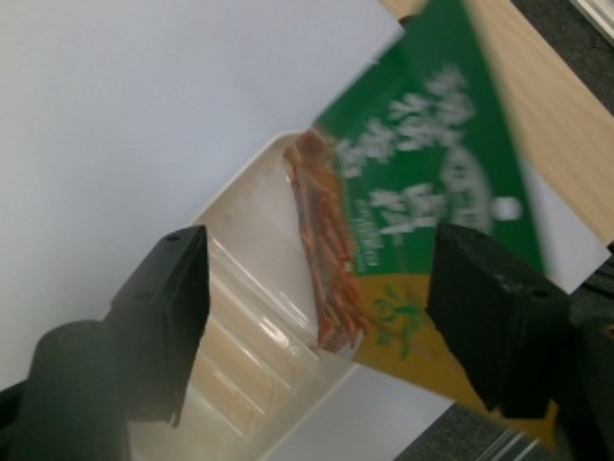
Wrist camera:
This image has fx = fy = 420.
By how much does the camera's distance to the spot at column 16, row 326 exceed its distance to the spot at column 463, row 336?
25.6 cm
If I drew a straight line from the spot at column 463, row 336 to the spot at column 458, row 345, how long would it be?
0.3 cm
Range to the spot at column 458, row 345?
9.0 cm
depth from camera for the spot at column 177, row 74
34.2 cm
Please report the distance between the lens and the spot at column 200, row 88.
34.3 cm
Can you tell how far the spot at column 578, row 310 is from the camera?
99.6 cm
camera to the spot at column 570, row 250 distance pls
36.1 cm
Determine the distance from the spot at column 578, row 310 to the spot at column 177, row 74.
102.9 cm
